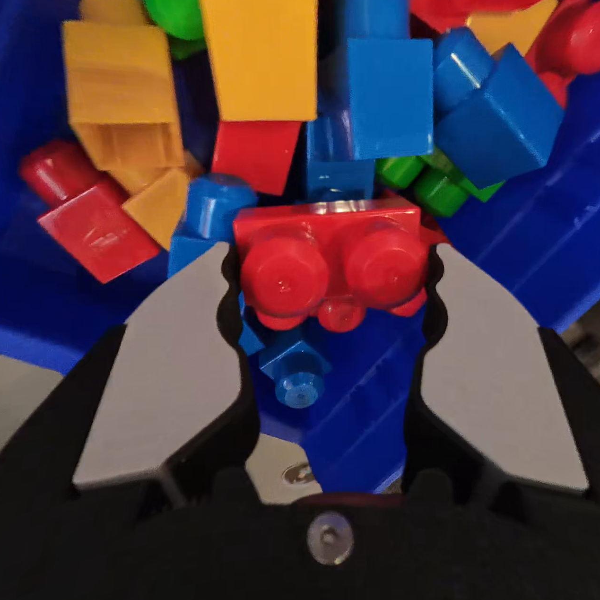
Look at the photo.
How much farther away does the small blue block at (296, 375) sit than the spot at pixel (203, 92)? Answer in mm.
31 millimeters
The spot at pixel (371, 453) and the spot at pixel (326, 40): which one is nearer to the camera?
The spot at pixel (326, 40)
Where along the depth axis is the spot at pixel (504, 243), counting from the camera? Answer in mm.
168 millimeters
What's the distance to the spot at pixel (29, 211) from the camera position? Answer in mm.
194 millimeters
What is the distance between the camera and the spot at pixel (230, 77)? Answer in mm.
115 millimeters
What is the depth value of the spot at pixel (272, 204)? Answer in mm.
193 millimeters
